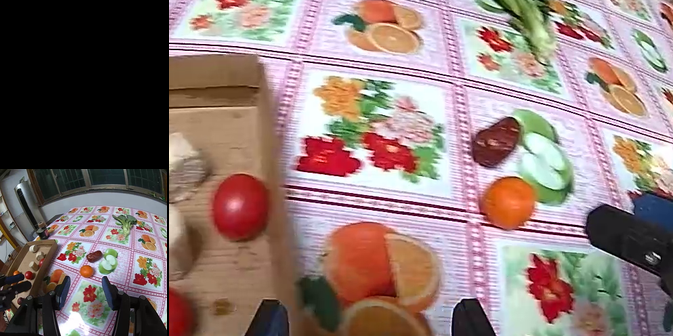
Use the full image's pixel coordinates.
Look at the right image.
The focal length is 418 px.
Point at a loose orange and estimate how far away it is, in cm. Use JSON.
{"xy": [509, 202], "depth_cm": 22.8}
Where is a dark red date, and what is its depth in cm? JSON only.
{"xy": [497, 141], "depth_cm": 25.2}
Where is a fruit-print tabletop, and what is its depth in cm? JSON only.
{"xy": [580, 294], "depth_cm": 22.9}
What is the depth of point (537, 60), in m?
0.357
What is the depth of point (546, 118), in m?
0.309
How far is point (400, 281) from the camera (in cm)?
21.5
